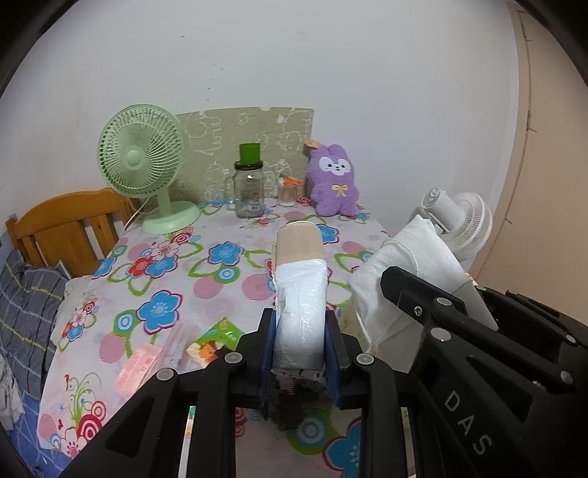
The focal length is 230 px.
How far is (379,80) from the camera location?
1.664 ft

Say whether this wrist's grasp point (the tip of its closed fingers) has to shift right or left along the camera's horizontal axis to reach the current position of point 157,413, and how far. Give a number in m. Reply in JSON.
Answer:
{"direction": "left", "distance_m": 0.039}

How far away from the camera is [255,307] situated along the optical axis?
33.3cm

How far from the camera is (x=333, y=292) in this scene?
0.365 m

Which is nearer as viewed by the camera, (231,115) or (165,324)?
(165,324)

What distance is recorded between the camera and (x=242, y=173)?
0.499m

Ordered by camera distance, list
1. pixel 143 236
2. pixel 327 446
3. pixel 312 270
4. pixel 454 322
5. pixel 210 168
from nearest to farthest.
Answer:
1. pixel 454 322
2. pixel 312 270
3. pixel 327 446
4. pixel 143 236
5. pixel 210 168

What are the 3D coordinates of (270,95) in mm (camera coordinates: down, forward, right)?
(-446, 505, -72)

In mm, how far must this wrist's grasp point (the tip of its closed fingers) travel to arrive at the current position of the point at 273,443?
168

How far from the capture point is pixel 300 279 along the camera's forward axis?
0.119m

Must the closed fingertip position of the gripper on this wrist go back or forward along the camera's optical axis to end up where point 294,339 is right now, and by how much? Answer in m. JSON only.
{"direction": "back", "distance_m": 0.031}

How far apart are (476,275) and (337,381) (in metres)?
1.397

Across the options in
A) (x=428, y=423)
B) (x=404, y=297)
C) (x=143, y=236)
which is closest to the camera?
(x=428, y=423)

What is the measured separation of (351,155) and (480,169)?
695 mm

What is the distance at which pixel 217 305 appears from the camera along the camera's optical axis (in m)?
0.329

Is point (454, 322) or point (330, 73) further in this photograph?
point (330, 73)

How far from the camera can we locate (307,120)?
1.862 feet

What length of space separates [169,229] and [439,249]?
0.557 metres

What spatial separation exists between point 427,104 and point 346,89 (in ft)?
1.056

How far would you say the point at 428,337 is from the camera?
57mm

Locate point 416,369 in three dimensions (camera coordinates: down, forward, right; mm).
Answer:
(37, 61, 40)

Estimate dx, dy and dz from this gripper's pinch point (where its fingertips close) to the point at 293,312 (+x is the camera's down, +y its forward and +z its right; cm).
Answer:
(-0.8, -2.3, -0.1)

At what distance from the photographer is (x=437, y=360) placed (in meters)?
0.050

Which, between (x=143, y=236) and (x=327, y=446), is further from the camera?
(x=143, y=236)

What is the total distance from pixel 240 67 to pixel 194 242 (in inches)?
19.20

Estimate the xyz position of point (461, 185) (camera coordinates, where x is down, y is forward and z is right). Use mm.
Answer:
(-318, 778, 737)

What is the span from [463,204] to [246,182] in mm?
737
